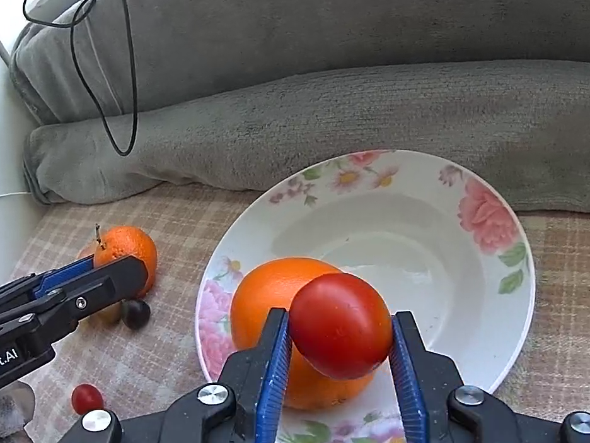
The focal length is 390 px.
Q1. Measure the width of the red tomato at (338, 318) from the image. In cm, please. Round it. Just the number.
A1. 3

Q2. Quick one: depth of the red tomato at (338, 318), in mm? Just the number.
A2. 108

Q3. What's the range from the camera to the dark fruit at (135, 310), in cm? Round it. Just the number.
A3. 25

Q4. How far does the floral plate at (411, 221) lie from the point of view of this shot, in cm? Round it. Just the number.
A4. 23

